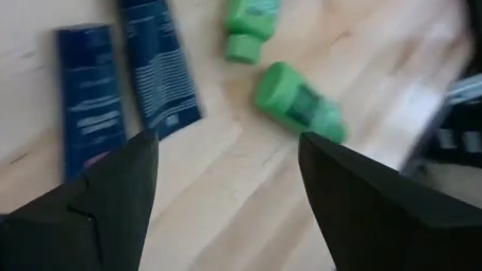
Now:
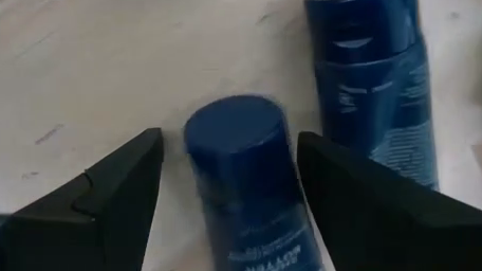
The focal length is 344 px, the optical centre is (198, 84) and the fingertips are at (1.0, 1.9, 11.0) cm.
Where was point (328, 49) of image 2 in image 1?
out of view
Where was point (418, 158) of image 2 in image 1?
[180, 76]
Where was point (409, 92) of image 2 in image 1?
[163, 27]
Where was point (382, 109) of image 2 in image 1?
[150, 35]
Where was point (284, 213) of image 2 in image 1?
[110, 77]
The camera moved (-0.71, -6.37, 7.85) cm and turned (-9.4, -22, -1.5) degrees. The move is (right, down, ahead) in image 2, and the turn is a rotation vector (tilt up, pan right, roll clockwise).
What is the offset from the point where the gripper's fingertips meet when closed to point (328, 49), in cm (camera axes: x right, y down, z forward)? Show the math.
Match in image 1: out of view, so can't triangulate
Estimated depth ≈ 9.6 cm
Right of the camera = (x − centre x) × depth / focal length = (328 − 198) × 9.6 / 344 = 3.6 cm
Down from the camera = (y − centre y) × depth / focal length = (49 − 84) × 9.6 / 344 = -1.0 cm
From the fingertips = (right, down, depth) − fingertips = (3.6, -1.0, 9.6) − (1.0, 1.9, 11.0) = (2.6, -2.9, -1.4) cm
Between the fingers? no
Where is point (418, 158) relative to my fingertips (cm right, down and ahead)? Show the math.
Match in image 1: (180, 76)
Lens distortion: small
Without the rotation = (180, 76) rotated by (9.4, 22, 1.5) degrees = (319, 17)
Parallax in y = 17 − 158 = -141 px
Pixels from centre = 17 − 84 = -67 px
Depth = (focal length × move down − pixels from centre × move ahead) / parallax = (344 × (-6.37) − (-67) × 7.85) / (-141) = (-2191.28 − (-525.95)) / (-141) = -1665.33 / (-141) = 11.8 cm
Right of the camera = (x − centre x) × depth / focal length = (418 − 198) × 11.8 / 344 = 7.5 cm
Down from the camera = (y − centre y) × depth / focal length = (158 − 84) × 11.8 / 344 = 2.5 cm
From the fingertips = (right, down, depth) − fingertips = (7.5, 2.5, 11.8) − (1.0, 1.9, 11.0) = (6.5, 0.6, 0.8) cm
Between the fingers? no
